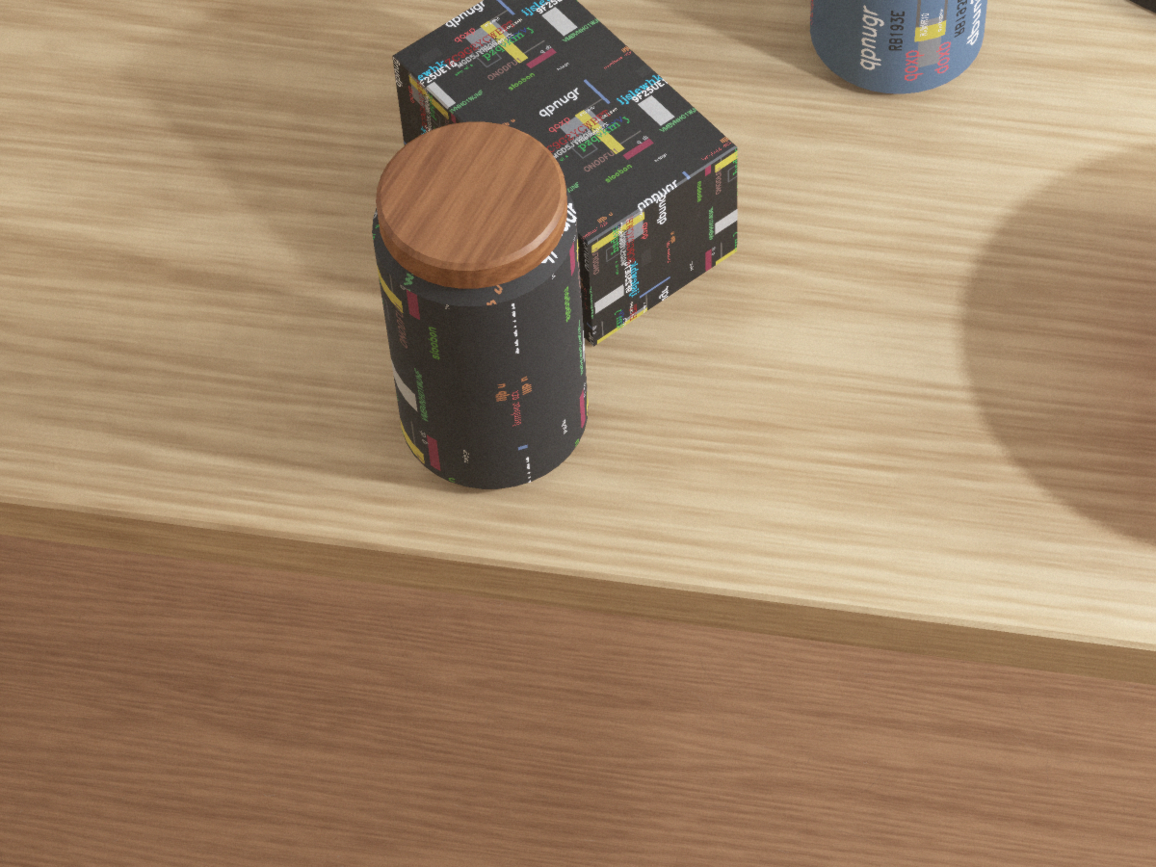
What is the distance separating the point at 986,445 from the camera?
4.170 ft

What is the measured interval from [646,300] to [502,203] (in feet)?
0.531

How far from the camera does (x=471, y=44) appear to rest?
51.61 inches

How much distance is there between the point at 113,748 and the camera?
7.077 feet

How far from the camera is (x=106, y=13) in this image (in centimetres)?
142.5

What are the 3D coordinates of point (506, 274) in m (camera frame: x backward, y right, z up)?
(-1.152, -0.027, 0.059)

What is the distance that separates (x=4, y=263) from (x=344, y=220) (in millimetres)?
148

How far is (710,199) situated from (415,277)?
0.574 feet

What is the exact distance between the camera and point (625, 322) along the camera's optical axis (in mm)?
1310

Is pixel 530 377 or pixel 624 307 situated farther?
pixel 624 307

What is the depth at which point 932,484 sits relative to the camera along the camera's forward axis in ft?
4.138

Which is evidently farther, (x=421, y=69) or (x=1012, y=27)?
(x=1012, y=27)

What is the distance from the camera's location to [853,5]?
133.4cm

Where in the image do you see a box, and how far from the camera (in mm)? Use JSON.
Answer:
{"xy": [599, 136], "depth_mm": 1280}

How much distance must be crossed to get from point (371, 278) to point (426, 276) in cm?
17.9

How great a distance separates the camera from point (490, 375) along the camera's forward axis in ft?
3.924

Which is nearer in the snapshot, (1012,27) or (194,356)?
(194,356)

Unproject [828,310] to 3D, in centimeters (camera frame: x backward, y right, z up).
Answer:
(-131.3, 10.6, 5.2)
